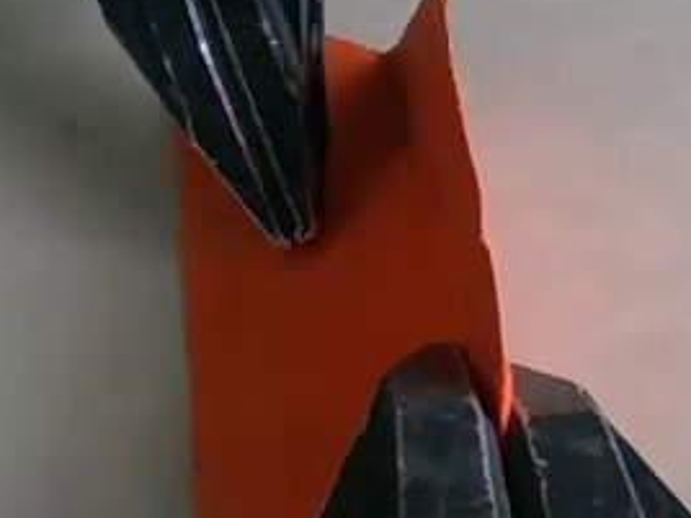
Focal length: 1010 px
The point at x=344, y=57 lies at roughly 0.171 meters from the camera.
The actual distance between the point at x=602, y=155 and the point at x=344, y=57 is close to 0.047 meters.
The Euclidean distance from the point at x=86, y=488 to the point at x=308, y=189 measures 0.050 meters.
